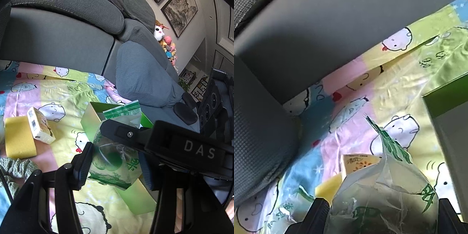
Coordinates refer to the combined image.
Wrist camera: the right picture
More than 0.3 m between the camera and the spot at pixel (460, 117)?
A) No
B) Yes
A
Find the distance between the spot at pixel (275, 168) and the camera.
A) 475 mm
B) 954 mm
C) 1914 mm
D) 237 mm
A
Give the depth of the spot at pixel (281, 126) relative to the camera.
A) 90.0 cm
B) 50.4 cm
B
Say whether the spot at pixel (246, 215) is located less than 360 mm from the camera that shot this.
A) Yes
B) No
B
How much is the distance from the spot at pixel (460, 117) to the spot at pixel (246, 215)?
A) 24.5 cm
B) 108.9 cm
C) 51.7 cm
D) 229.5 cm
C
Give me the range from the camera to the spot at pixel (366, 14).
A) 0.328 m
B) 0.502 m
B
